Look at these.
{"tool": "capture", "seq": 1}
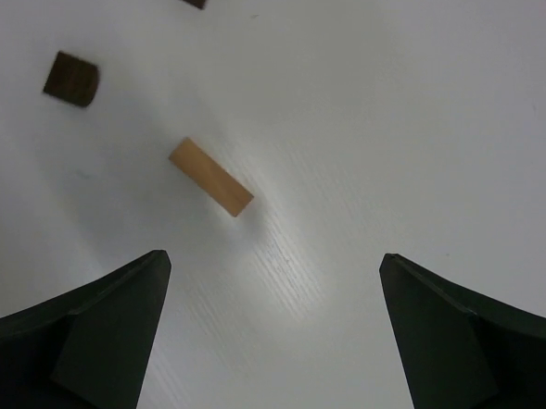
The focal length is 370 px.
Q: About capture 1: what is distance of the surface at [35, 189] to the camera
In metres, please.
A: approx. 0.292 metres
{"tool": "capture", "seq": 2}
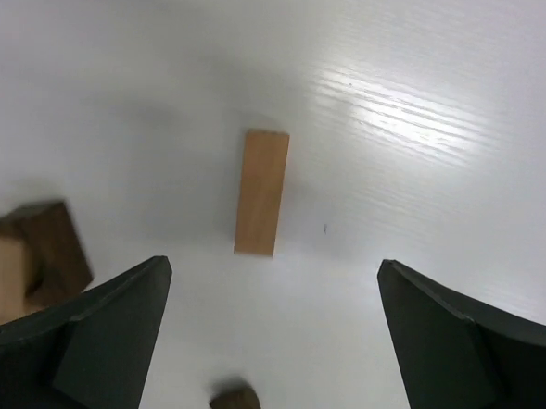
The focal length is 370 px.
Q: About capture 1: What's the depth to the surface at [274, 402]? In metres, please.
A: approx. 0.335 metres
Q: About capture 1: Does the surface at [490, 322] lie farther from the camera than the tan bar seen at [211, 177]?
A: nope
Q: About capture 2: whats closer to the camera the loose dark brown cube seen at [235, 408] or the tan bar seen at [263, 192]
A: the tan bar
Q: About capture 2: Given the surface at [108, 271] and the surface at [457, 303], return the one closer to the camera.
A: the surface at [457, 303]
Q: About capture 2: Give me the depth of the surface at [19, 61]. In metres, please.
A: approx. 0.209 metres
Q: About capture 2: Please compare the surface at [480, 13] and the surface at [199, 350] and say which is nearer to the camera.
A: the surface at [480, 13]
